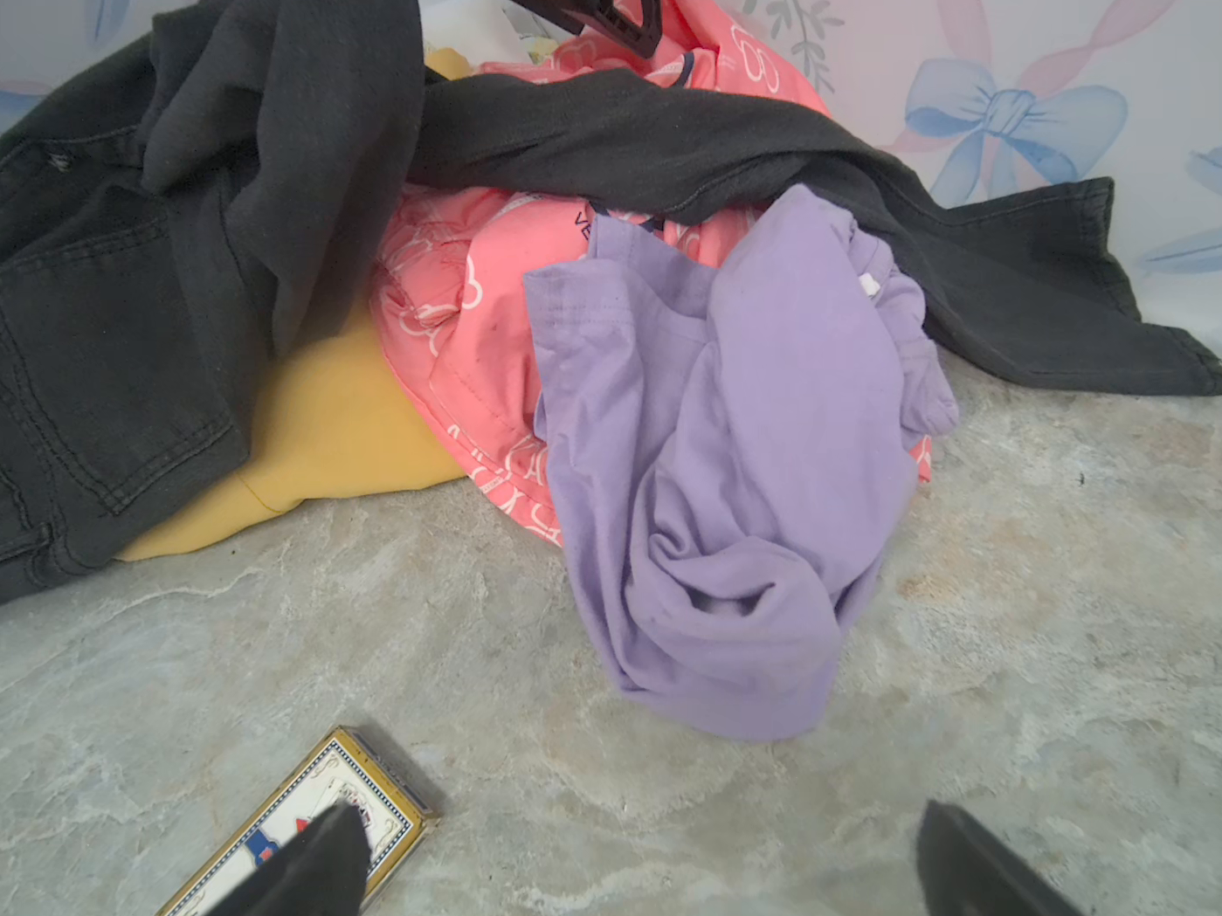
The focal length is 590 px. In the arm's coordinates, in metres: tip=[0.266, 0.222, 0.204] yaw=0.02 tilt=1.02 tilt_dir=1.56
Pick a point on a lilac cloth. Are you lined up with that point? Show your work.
Lilac cloth: at (742, 390)
Spot straight below the gripper: (616, 868)
Gap right in the image: about 0.054 m
Gap up in the image: about 0.179 m
Image right, in the arm's axes = (cos(yaw), sin(yaw)) = (cos(0.02), sin(0.02)) = (1.000, 0.020)
Image up, in the arm's axes = (-sin(yaw), cos(yaw)) = (-0.020, 1.000)
Move = gap right * image right + gap up * image up = 0.054 * (1.000, 0.020) + 0.179 * (-0.020, 1.000) = (0.050, 0.180) m
New position = tip + move = (0.266, 0.222) + (0.050, 0.180) = (0.316, 0.402) m
Distance to move = sqrt(0.050^2 + 0.180^2) = 0.187 m
Lined up (within 0.02 m)? 0.187 >= 0.02, so no
